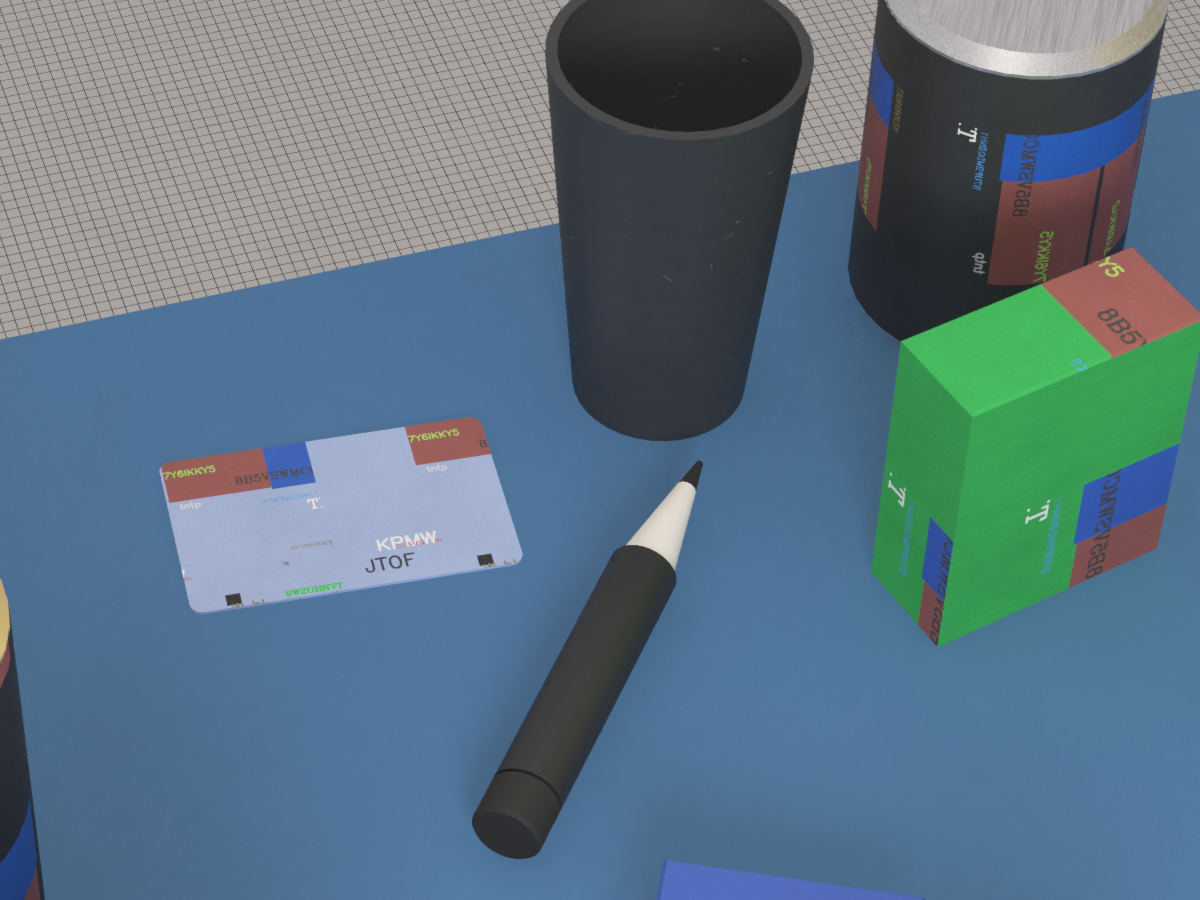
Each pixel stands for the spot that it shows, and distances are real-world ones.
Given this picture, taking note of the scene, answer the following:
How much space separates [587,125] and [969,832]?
194mm

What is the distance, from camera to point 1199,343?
0.877m

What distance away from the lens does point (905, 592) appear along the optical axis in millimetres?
908

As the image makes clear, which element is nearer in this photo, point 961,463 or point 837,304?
point 961,463

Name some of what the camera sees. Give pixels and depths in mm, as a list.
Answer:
- card [338,515]: 928 mm
- can [996,149]: 915 mm

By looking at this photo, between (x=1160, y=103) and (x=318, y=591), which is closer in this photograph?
(x=318, y=591)

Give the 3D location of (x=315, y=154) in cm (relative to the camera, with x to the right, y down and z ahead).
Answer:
(-17.7, -18.4, 223.3)

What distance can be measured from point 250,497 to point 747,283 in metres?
0.140

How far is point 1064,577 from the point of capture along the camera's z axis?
91.4cm

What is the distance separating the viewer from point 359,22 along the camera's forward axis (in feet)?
7.632

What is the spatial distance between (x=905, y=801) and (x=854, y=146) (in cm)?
141.8

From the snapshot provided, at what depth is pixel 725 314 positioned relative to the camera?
3.017 feet

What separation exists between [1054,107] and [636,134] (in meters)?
0.113

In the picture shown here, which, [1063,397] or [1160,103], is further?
[1160,103]

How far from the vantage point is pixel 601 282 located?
91.3cm

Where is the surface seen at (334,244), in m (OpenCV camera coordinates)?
(-0.161, -0.124, 2.175)

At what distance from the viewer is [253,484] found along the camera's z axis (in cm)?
93.5

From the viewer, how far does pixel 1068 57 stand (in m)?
0.898
